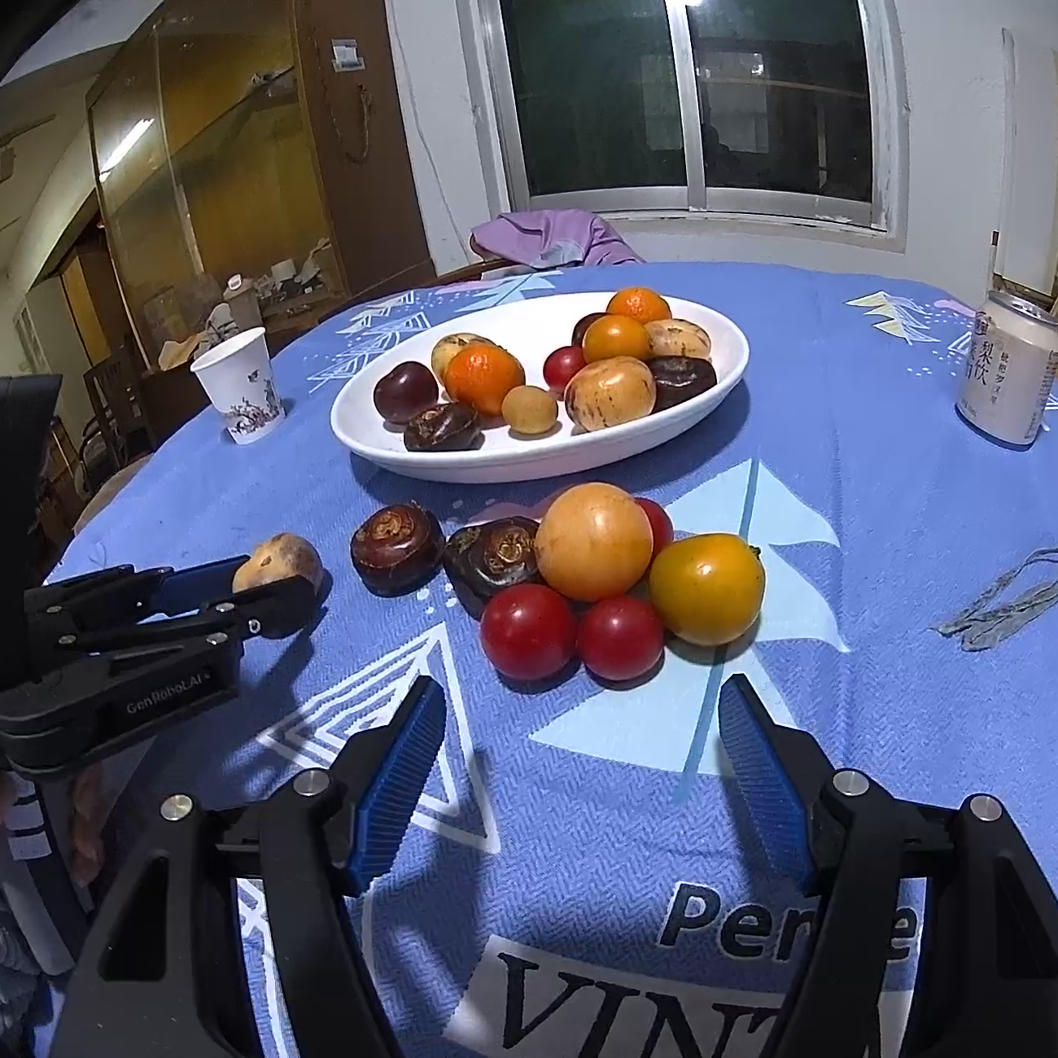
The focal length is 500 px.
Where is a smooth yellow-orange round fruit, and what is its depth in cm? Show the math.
Pixel: (592, 538)
Endpoints: (561, 593), (627, 494)
Size in pixels = √((627 - 561)² + (593 - 494)²) = 119 px
Real size ≈ 3.7 cm
Distance = focal length × real size / size in pixels = 500 × 3.7 / 119 = 15.5 cm
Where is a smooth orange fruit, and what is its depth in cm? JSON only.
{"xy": [479, 376], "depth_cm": 25.4}
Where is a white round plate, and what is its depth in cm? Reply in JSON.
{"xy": [533, 328], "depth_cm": 37.1}
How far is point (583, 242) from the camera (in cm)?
95.9
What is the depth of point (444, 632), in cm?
18.5
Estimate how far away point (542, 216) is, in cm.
98.6
